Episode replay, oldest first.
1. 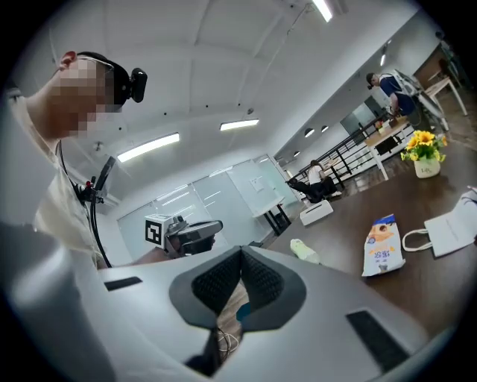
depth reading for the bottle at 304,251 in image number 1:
0.39 m
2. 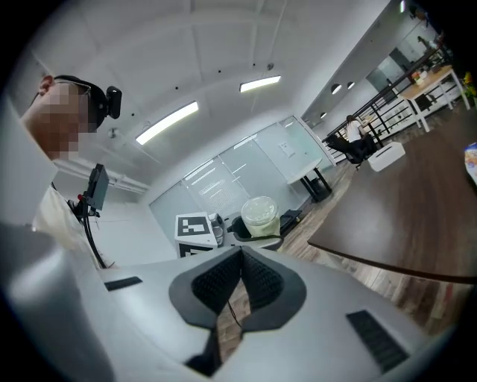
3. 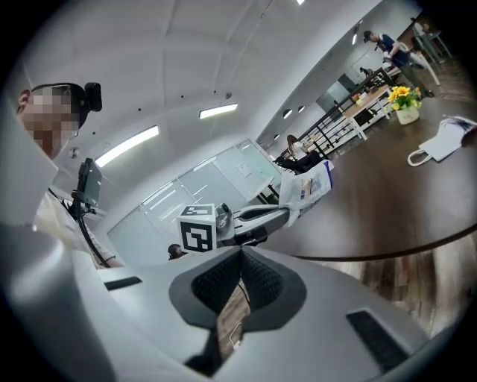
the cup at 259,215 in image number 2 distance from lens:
0.18 m
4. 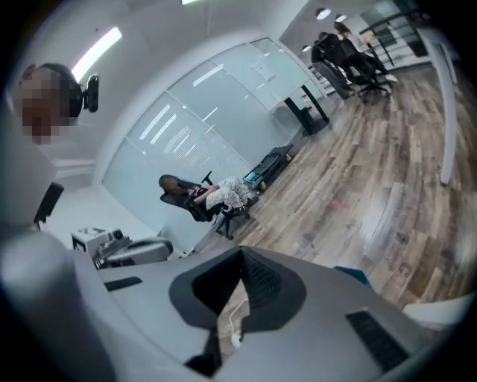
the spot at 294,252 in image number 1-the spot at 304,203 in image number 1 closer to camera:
The spot at 294,252 in image number 1
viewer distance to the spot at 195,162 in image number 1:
3.26 m
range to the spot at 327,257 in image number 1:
0.34 m
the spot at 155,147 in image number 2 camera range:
2.58 m
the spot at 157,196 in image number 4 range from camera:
1.78 m
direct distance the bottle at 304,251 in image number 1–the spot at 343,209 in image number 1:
0.43 m
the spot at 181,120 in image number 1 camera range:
2.44 m
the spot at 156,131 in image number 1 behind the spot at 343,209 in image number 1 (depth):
1.67 m
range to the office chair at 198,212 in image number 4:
1.40 m
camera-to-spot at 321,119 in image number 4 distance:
1.69 m
